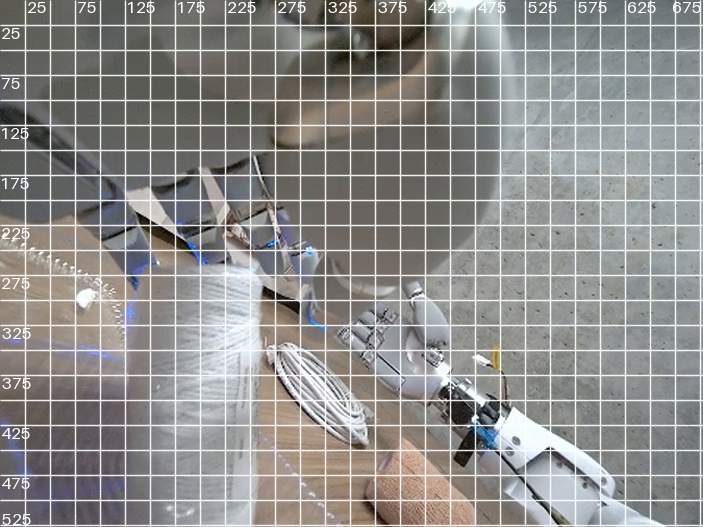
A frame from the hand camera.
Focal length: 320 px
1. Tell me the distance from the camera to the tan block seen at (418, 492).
30.4cm
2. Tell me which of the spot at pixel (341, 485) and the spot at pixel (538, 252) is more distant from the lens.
the spot at pixel (538, 252)
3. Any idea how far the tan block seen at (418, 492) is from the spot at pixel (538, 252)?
79.7cm
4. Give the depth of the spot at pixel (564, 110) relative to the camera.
106.4cm
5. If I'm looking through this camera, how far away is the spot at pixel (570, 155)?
99.8cm
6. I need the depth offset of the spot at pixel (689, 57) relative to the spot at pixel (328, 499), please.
69.4cm
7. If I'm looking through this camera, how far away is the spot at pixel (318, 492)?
26.4cm
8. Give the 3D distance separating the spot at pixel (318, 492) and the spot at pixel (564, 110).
120.4cm
